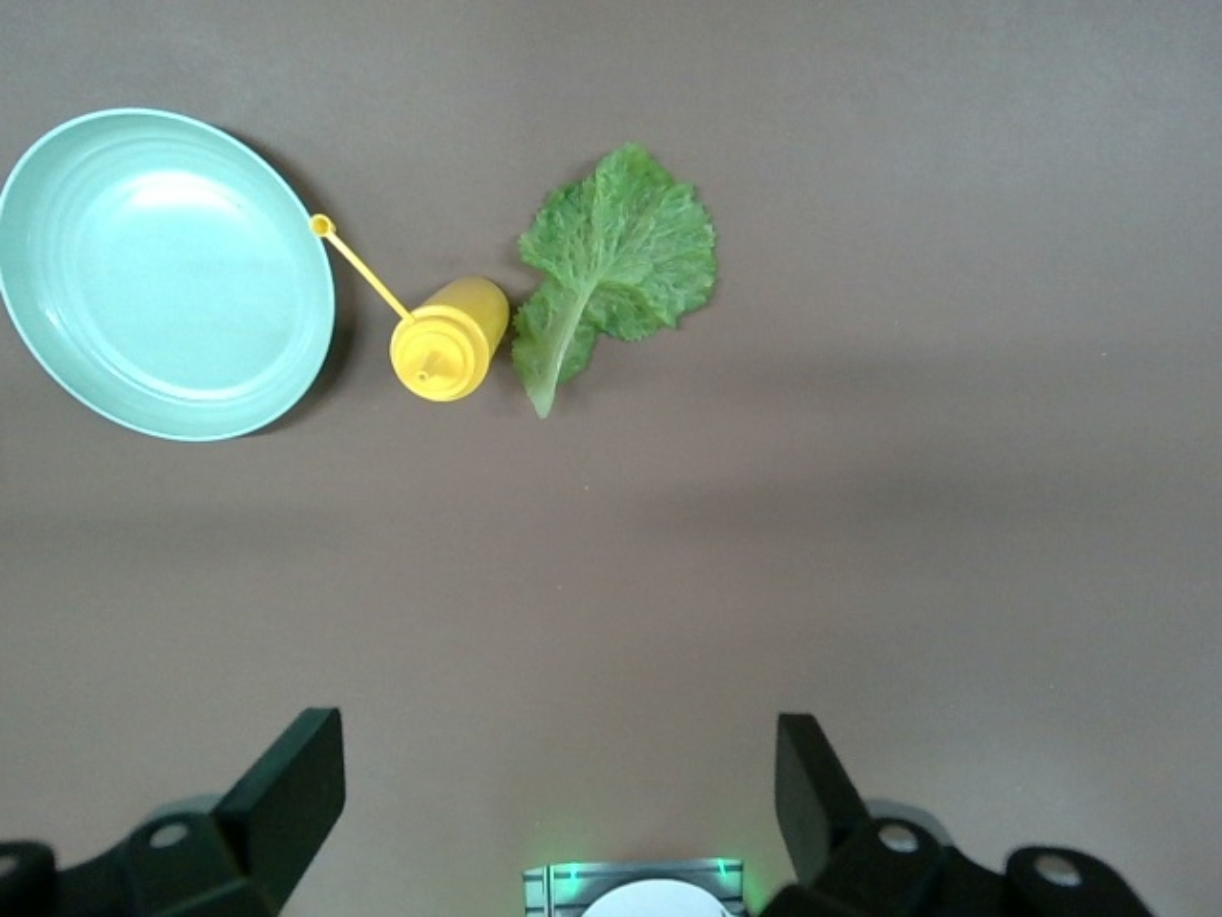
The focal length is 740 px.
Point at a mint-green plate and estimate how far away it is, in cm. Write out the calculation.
Location: (163, 274)
Endpoints: (168, 113), (168, 438)
Apparent span = 438 - 113 = 325 px
True span ≈ 19.7 cm
Distance from the camera = focal length · true span / apparent span = 740 · 19.7 / 325 = 44.9 cm
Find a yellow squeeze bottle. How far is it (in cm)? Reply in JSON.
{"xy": [449, 342], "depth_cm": 34.5}
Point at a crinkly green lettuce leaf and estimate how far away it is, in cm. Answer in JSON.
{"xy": [615, 258], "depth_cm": 46.2}
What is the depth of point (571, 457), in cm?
52.7
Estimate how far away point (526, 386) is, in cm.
47.2
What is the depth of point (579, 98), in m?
0.450
